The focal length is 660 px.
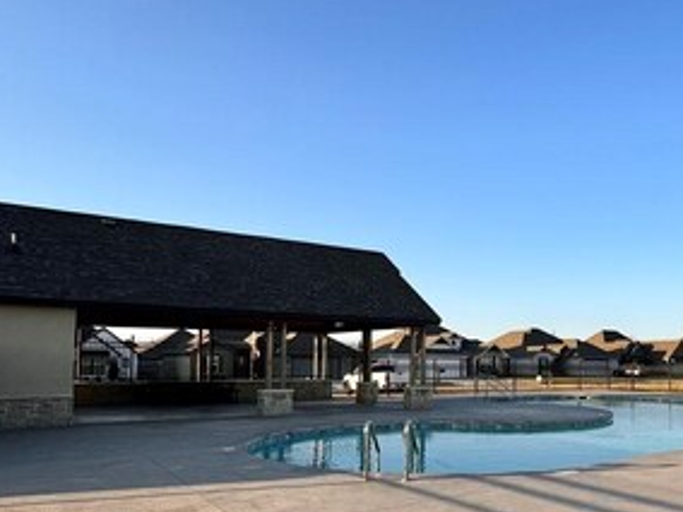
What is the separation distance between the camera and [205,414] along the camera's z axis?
19.5 metres

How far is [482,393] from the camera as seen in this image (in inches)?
1298

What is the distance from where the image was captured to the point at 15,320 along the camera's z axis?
16881 mm

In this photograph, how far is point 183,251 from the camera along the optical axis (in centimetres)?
2190

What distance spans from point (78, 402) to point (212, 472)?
1566cm

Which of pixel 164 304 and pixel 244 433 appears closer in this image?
pixel 244 433

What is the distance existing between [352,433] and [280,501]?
9193 mm

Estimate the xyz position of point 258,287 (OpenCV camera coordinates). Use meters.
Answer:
(-2.33, 1.13, 21.30)

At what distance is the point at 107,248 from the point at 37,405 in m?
5.32

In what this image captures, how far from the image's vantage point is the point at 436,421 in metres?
18.3

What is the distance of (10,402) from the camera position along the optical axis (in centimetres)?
1636

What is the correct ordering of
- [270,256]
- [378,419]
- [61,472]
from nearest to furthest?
[61,472] → [378,419] → [270,256]

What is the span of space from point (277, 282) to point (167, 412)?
16.8 ft

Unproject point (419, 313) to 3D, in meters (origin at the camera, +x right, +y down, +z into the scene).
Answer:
(2.84, 2.11, 22.66)

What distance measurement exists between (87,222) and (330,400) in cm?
995

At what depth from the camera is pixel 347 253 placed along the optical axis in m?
25.7

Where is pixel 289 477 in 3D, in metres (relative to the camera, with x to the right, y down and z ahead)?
(-0.67, 3.17, 9.29)

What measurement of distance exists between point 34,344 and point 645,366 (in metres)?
66.8

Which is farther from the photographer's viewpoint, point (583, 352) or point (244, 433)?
point (583, 352)

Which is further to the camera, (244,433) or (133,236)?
(133,236)

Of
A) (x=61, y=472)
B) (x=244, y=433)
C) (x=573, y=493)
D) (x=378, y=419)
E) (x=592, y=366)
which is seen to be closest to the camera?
(x=573, y=493)

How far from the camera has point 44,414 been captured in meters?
16.6

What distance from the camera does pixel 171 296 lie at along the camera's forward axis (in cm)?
1929
